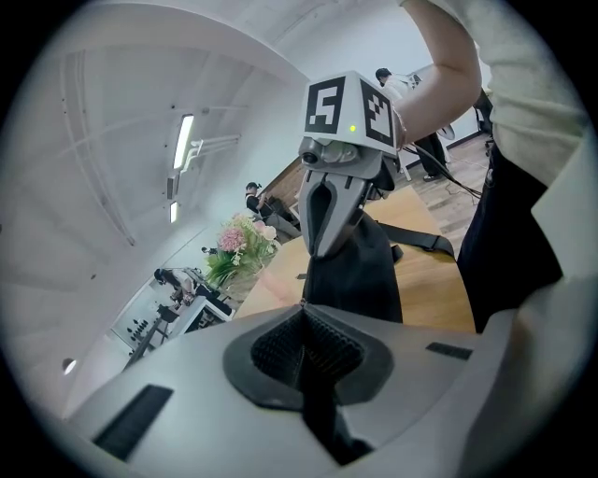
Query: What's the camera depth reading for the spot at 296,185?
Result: ~3.28 m.
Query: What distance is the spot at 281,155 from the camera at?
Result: ~2.87 m.
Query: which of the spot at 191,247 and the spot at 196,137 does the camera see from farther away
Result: The spot at 191,247.
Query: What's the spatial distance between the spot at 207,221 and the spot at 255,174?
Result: ~3.02 m.
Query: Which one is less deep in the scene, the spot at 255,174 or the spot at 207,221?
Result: The spot at 255,174.
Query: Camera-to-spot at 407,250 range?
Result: ~0.27 m.
